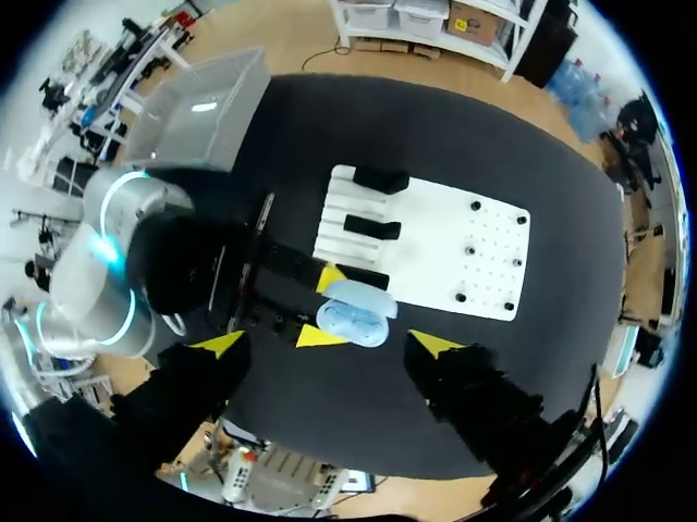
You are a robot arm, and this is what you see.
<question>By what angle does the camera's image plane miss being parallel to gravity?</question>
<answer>roughly 82°</answer>
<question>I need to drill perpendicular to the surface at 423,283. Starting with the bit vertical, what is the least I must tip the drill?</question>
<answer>roughly 1°</answer>
